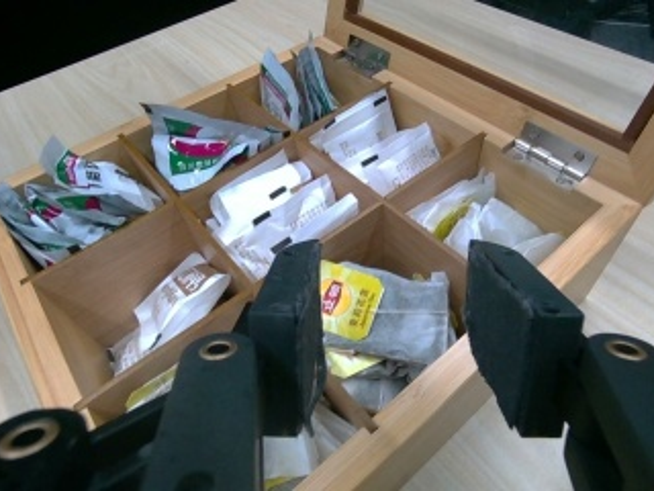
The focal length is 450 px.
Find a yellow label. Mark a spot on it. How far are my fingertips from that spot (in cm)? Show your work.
Where the fingertips would meet: at (389, 271), depth ≈ 11.2 cm
Yellow label: at (350, 289), depth ≈ 18.5 cm
Ahead = object depth − fingertip depth = 18.5 − 11.2 = 7.3 cm
Right of the fingertips ≈ -1.1 cm
Down from the fingertips ≈ 1.2 cm
Total distance = √(ahead² + right² + down²) = √(7.3² + (-1.1)² + 1.2²) = 7.5 cm
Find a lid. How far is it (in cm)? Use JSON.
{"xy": [634, 107], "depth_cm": 18.6}
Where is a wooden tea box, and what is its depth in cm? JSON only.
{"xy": [583, 168], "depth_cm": 20.5}
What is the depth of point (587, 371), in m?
0.066
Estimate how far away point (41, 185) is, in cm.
23.1
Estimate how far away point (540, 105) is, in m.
0.213
